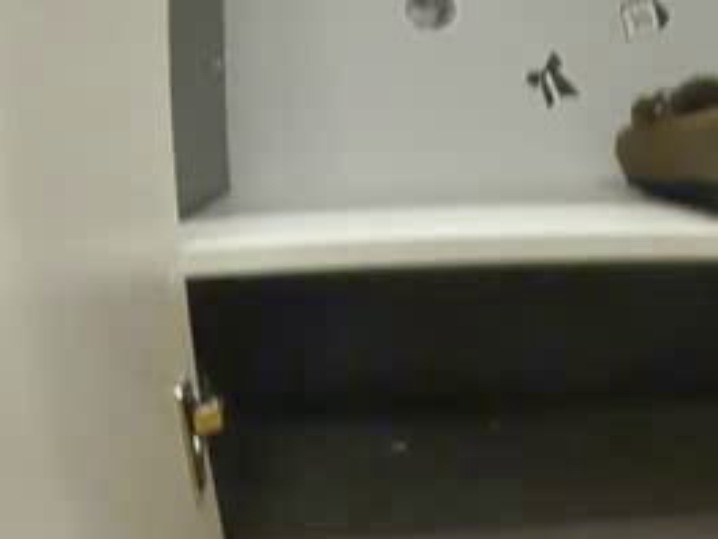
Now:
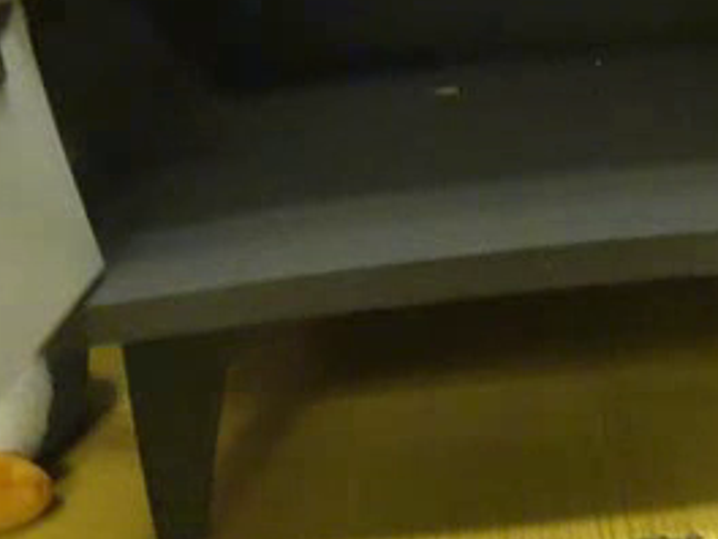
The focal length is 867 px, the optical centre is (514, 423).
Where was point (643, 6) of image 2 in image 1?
[527, 367]
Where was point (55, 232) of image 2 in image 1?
out of view
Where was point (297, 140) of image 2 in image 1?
[312, 476]
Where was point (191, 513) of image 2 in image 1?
out of view
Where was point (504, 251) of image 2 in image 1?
out of view
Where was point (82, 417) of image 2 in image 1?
out of view
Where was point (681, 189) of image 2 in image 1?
out of view
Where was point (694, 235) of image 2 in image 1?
out of view
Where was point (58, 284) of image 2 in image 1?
out of view
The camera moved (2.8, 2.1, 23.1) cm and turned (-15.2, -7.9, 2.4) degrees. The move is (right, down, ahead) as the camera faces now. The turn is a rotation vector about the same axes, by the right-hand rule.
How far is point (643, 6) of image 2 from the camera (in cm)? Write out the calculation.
Match in image 1: (527, 367)
Lens distortion: too large to triangulate
Depth ≈ 40.6 cm
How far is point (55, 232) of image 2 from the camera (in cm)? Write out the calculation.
Match in image 1: out of view, so can't triangulate
Depth ≈ 19.5 cm
